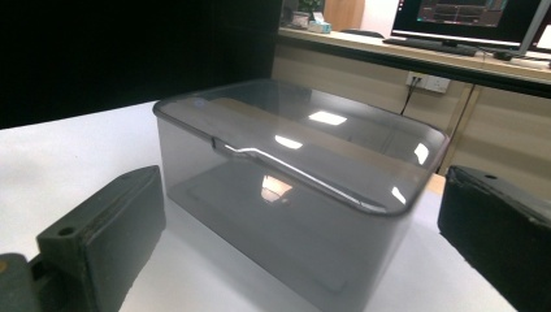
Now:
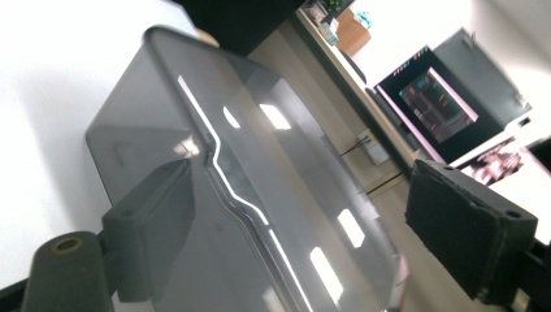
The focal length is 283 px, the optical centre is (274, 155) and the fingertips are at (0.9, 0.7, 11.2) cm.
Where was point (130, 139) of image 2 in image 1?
[196, 183]
